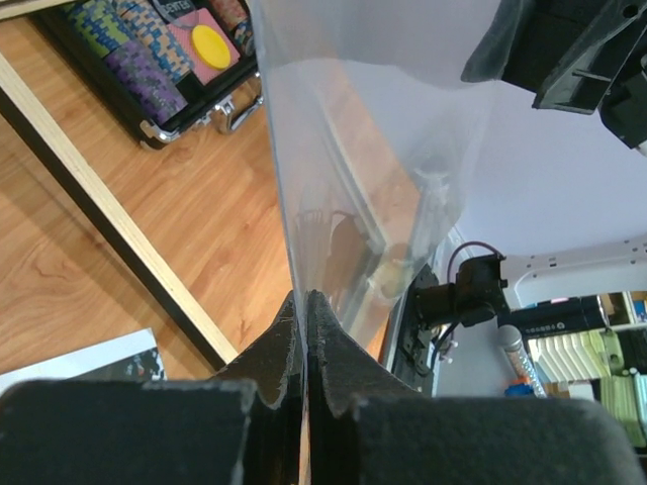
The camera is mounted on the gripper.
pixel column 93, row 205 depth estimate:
28.9 cm
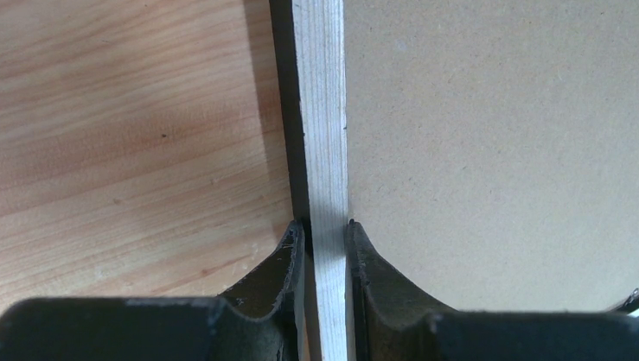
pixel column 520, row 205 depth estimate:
20.4 cm
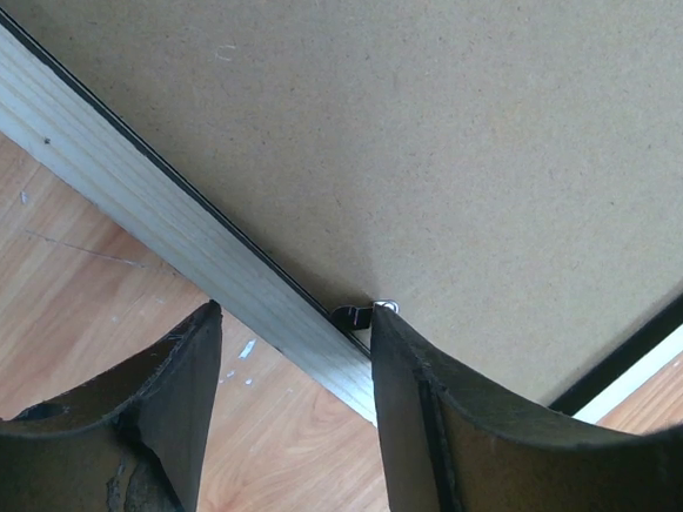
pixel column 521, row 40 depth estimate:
14.2 cm
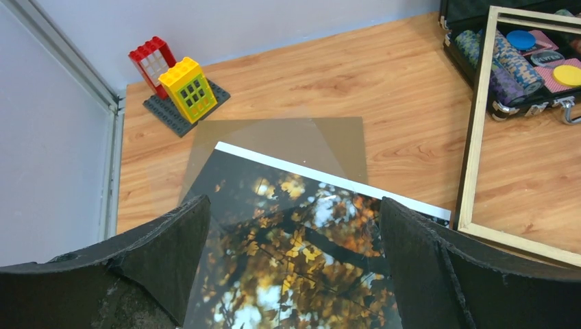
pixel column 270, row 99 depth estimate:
57.7 cm
